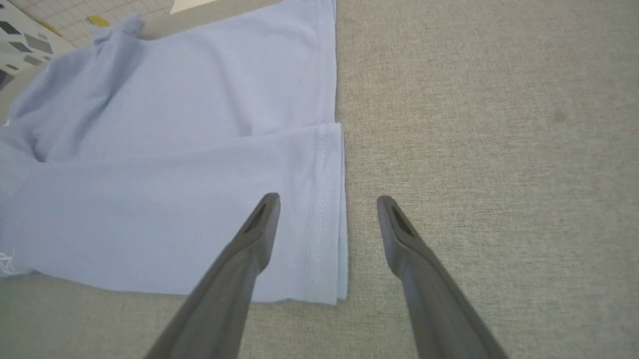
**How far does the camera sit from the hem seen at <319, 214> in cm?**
16.5 cm

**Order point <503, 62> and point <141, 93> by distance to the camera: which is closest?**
Point <503, 62>

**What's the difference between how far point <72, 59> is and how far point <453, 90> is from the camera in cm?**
17.7 cm

